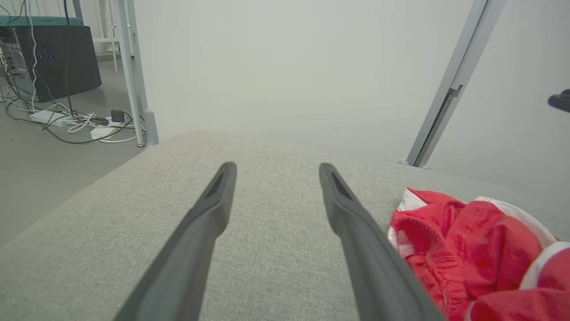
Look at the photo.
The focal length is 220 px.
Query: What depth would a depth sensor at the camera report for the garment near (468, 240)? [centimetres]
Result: 22.3
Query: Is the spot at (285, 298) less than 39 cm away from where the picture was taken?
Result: yep
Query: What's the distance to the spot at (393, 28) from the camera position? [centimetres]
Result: 56.4
